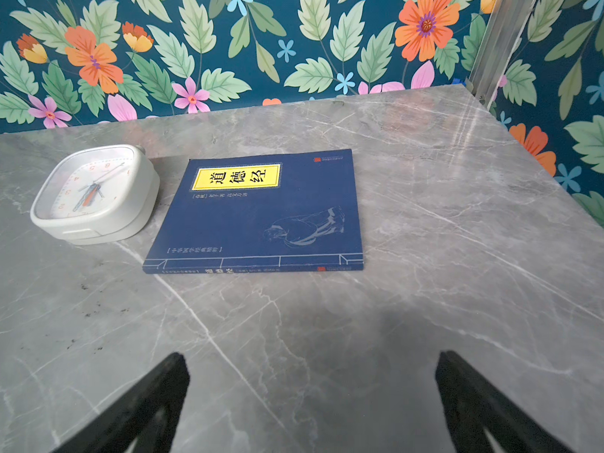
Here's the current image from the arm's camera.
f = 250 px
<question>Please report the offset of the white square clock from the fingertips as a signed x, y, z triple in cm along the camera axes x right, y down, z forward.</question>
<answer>(-19.3, -6.5, 13.4)</answer>
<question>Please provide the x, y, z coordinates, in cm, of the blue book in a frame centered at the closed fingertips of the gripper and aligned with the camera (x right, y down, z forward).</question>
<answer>(-4.1, -5.6, 13.7)</answer>
